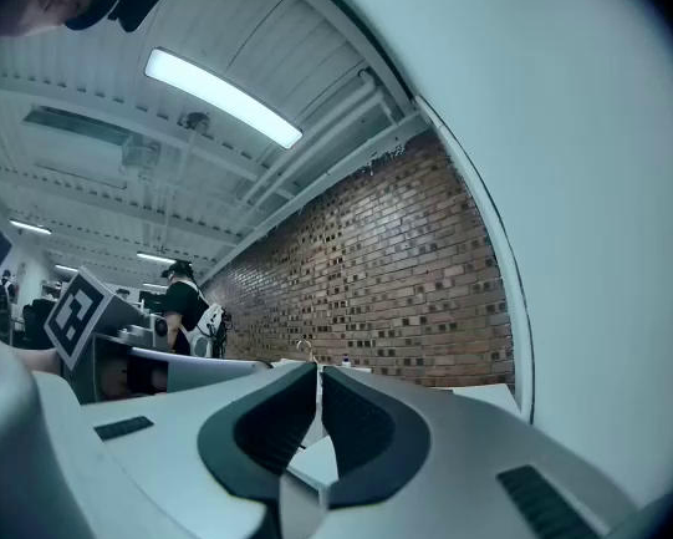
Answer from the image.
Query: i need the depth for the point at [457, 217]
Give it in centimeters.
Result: Approximately 102 cm.
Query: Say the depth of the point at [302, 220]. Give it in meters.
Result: Approximately 2.00 m.
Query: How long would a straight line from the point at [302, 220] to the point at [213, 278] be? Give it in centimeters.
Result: Approximately 332 cm.
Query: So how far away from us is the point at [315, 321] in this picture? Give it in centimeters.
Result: Approximately 158 cm.
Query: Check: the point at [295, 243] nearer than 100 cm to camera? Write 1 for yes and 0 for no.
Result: 0
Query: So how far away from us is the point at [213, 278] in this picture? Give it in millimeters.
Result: Approximately 3965 mm.
